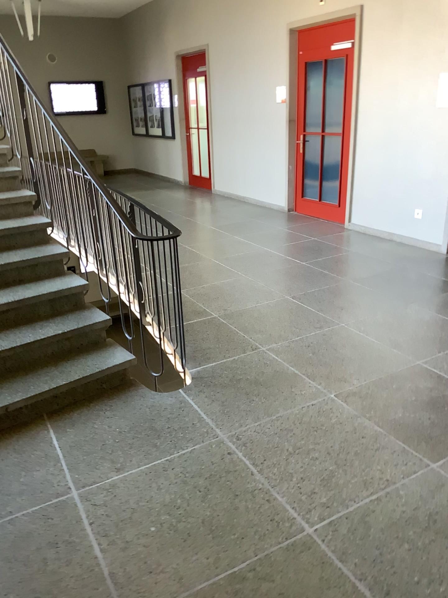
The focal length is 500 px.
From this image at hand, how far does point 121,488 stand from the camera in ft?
6.94

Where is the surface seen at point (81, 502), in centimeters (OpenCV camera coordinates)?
(-58, 87, 205)

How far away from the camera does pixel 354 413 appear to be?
2570mm

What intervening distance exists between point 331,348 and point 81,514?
188 cm

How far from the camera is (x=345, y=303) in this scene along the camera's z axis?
3965 mm

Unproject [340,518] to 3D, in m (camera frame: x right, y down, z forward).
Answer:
(0.46, 0.88, 1.92)

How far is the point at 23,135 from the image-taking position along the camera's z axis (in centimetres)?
409

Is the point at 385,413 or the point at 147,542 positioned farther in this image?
the point at 385,413

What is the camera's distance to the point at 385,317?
3684 millimetres

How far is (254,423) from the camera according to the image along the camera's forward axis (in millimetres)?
2533

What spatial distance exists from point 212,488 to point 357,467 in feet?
2.12

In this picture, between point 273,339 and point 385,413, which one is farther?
point 273,339

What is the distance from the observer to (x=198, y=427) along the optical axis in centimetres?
252

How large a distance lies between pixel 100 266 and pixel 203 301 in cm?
120

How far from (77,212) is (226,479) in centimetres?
198

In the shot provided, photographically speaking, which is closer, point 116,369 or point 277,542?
point 277,542

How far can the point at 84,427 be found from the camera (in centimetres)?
254

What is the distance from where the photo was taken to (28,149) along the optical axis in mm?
4191

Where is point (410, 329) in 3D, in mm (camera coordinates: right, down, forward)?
(1321, 260, 3488)

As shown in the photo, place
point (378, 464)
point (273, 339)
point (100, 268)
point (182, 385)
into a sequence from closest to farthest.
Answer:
point (378, 464), point (182, 385), point (100, 268), point (273, 339)

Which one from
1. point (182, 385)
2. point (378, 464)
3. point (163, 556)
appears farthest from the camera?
point (182, 385)

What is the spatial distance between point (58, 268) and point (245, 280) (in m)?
1.74

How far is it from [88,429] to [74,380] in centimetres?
35
